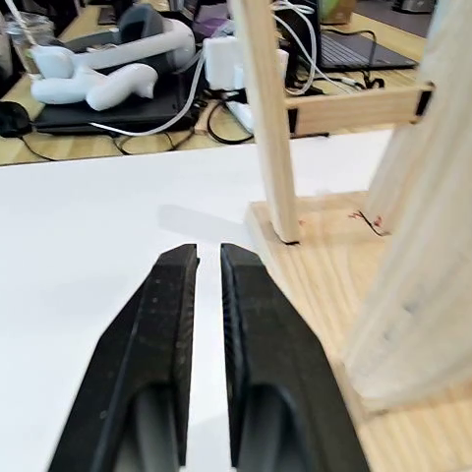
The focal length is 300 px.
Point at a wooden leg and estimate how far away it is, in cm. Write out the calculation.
Pixel: (265, 107)
Edges: (254, 123), (287, 116)
Size in pixels = √((287 - 254)² + (123 - 116)²) = 34 px
Real size ≈ 2.2 cm
Depth = focal length · real size / size in pixels = 300 · 2.2 / 34 = 19.4 cm
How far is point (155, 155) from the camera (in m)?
0.440
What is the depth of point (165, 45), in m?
0.552
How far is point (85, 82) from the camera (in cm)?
49.0
